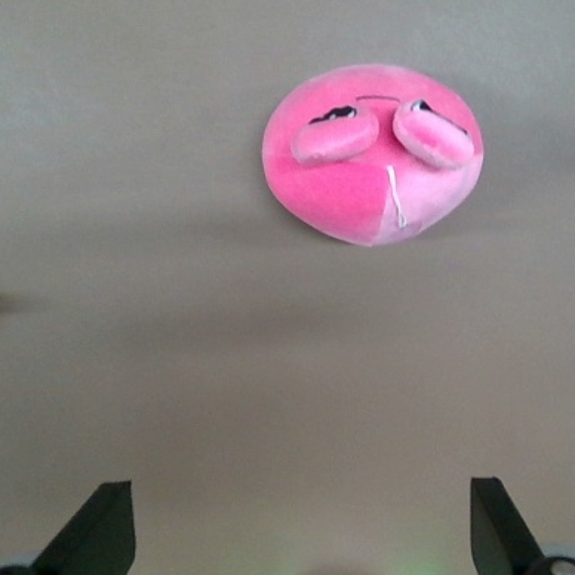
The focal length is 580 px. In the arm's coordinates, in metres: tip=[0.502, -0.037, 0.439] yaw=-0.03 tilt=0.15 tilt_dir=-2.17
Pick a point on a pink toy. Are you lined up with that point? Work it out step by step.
Pink toy: pixel (374, 151)
Where the gripper would land: (360, 234)
Gap right in the picture ≈ 0.015 m
Gap up in the picture ≈ 0.087 m
Picture right, in the arm's axes = (cos(yaw), sin(yaw)) = (cos(-0.03), sin(-0.03)) = (1.000, -0.030)
Picture up, in the arm's axes = (-sin(yaw), cos(yaw)) = (0.030, 1.000)
Move = gap right × picture right + gap up × picture up = 0.015 × (1.000, -0.030) + 0.087 × (0.030, 1.000) = (0.018, 0.087) m
Target = tip + move = (0.502, -0.037) + (0.018, 0.087) = (0.520, 0.050) m
Length of the move = √(0.018² + 0.087²) = 0.089 m
Lined up (within 0.02 m)? 0.089 ≥ 0.02, so no
